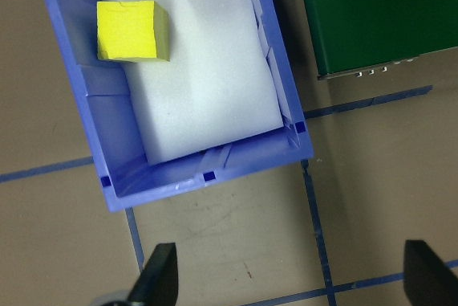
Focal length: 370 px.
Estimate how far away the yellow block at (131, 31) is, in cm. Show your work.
Actual size ≈ 7.9 cm
Opposite edges: (97, 32), (169, 30)
Apparent size = √((169 - 97)² + (32 - 30)²) = 72 px
Distance from the camera = focal length · actual size / apparent size = 370 · 7.9 / 72 = 40.6 cm
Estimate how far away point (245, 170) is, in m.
0.344
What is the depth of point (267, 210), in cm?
49.5
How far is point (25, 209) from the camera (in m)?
0.494
